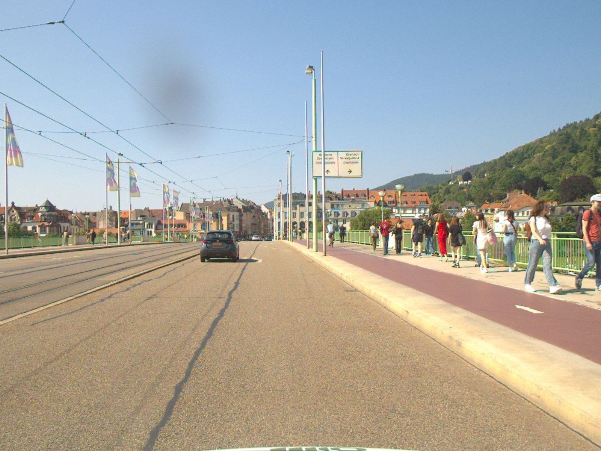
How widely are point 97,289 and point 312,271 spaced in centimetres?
823

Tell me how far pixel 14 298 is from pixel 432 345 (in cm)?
926

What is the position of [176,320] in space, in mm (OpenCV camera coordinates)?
(-2014, 1462, 9819)

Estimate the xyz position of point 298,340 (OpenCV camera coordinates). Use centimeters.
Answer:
(-3, 147, 815)

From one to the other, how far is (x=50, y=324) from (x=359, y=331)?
15.7 feet

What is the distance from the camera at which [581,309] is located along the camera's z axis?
30.3 ft

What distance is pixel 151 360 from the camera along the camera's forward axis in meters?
6.85

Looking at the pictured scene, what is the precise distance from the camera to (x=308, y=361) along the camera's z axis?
6915mm

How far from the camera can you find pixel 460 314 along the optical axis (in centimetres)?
918

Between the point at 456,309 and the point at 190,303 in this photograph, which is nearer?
the point at 456,309

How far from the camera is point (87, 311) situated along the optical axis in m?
10.7

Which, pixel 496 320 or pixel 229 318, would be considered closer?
pixel 496 320

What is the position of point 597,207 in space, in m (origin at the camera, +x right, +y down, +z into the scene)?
(5.77, -0.33, 11.93)

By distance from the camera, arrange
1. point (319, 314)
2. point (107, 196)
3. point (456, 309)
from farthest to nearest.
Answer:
point (107, 196) → point (319, 314) → point (456, 309)

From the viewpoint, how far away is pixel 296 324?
31.1ft

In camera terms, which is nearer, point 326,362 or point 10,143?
point 326,362

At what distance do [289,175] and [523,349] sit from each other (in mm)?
69056

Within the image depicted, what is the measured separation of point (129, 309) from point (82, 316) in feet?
3.28

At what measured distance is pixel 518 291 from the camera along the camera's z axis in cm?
1163

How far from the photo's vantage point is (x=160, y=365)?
267 inches

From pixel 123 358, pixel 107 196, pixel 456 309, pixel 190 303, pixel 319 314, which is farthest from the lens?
pixel 107 196

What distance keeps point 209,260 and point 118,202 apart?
49.4 m

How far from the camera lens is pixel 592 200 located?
11.9m
